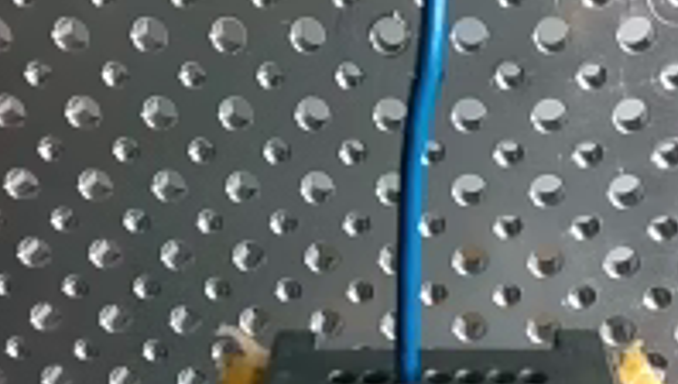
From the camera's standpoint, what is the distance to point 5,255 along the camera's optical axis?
11.57 inches

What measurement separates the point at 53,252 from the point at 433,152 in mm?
109

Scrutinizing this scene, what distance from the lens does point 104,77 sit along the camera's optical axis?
27.1cm

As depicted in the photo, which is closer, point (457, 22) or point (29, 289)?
point (457, 22)

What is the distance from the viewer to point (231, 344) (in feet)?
0.959

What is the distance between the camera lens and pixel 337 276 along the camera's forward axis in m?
0.280

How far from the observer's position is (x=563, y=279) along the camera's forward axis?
10.65 inches

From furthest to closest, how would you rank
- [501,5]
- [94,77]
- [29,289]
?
[29,289]
[94,77]
[501,5]

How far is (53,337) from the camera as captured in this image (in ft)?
0.988

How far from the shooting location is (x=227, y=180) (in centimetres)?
27.5

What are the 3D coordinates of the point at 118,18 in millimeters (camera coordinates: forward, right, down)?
(264, -55, -43)

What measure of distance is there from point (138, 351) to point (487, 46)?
0.132 metres

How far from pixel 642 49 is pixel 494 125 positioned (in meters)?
0.040

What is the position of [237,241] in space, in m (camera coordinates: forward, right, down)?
(0.281, -0.027, 0.014)

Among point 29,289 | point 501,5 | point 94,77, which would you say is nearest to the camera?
point 501,5

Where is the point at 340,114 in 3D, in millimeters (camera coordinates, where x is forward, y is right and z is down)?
(264, 1, -20)

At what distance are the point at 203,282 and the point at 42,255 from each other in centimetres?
4.6

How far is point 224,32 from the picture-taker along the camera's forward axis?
0.860 ft

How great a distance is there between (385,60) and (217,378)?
4.18 inches

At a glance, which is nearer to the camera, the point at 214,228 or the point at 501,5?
the point at 501,5

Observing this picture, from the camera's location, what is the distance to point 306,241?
0.912 ft

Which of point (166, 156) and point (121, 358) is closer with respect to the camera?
point (166, 156)

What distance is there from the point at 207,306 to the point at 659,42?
0.458 ft
